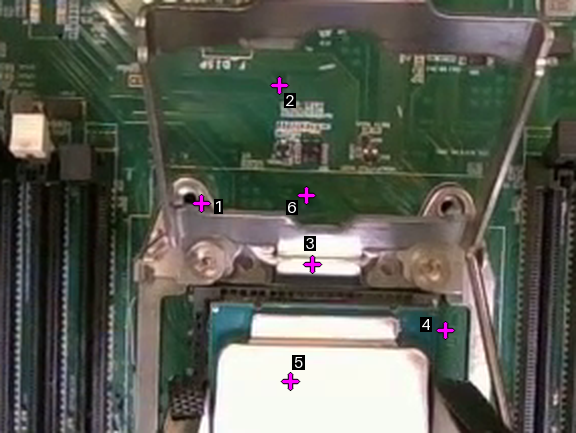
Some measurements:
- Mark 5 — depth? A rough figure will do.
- 6 inches
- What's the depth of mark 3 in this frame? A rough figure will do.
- 7 inches
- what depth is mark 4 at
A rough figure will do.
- 7 inches
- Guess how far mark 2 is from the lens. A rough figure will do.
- 7 inches
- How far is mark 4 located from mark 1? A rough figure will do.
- 2 inches
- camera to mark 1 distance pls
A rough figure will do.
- 7 inches
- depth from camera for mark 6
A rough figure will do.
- 7 inches
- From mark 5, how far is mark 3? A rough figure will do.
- 1 inch
